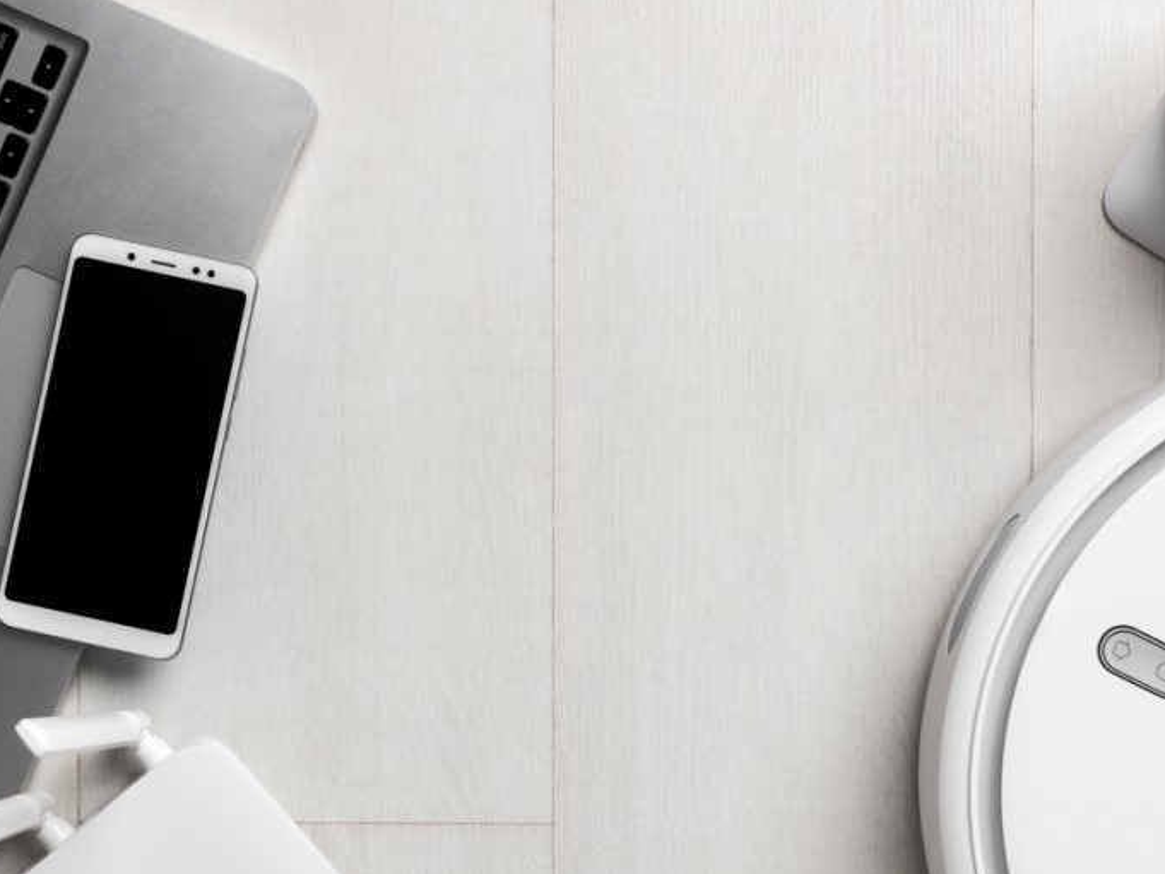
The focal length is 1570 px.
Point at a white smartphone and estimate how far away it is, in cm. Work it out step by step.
Pixel: (125, 447)
Opposite edges: (84, 642), (166, 252)
Size in pixels = √((166 − 84)² + (642 − 252)²) = 399 px
Physical size ≈ 15.7 cm
Distance from the camera = focal length × physical size / size in pixels = 1570 × 15.7 / 399 = 61.8 cm
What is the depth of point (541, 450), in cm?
64.6
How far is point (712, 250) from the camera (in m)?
0.646
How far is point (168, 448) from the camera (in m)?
0.616
